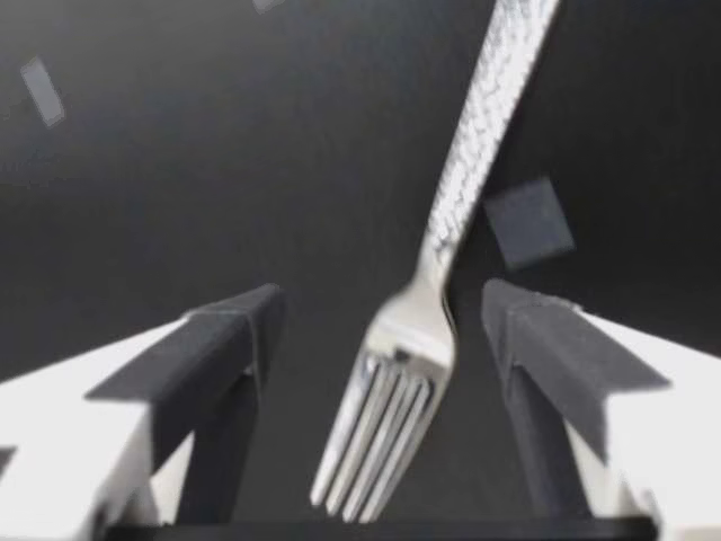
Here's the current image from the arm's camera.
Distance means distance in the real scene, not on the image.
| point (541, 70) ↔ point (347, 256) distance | 2.9 inches |
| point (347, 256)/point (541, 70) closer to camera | point (541, 70) |
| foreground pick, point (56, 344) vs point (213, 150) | point (213, 150) |
